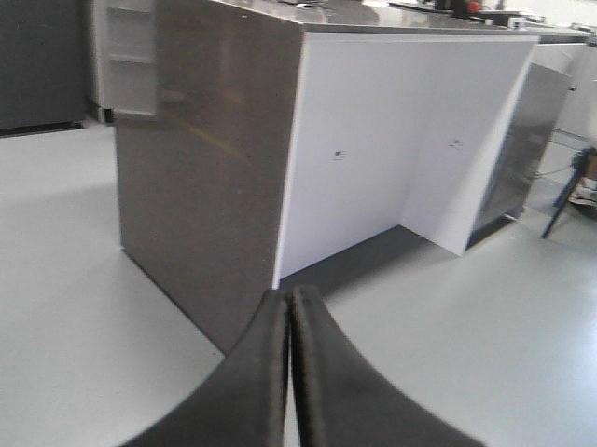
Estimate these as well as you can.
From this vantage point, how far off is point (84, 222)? I'd estimate 6 feet.
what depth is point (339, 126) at Estimated at 5 feet.
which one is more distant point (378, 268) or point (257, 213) Point (378, 268), it's more distant.
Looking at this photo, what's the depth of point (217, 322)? 4 feet from the camera.
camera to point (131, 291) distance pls Its depth is about 5 feet.
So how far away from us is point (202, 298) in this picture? 4 feet or so.
